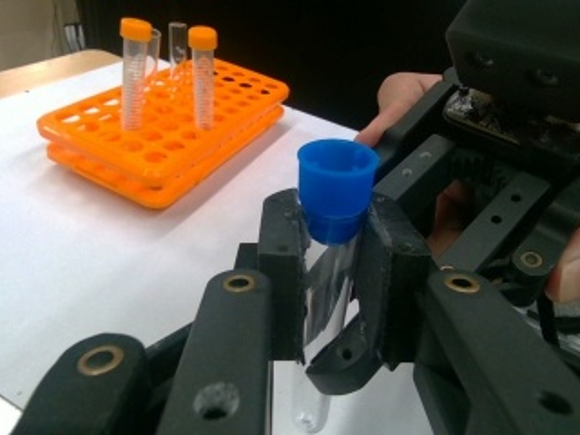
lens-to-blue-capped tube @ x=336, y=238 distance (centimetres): 9.1
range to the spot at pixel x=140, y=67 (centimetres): 29.8
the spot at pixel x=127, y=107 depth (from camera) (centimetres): 31.2
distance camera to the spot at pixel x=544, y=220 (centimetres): 11.0
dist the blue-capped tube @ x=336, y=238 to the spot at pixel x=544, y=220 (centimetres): 6.3
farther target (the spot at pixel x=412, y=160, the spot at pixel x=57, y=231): spot at pixel x=57, y=231
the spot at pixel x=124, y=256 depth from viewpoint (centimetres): 28.3
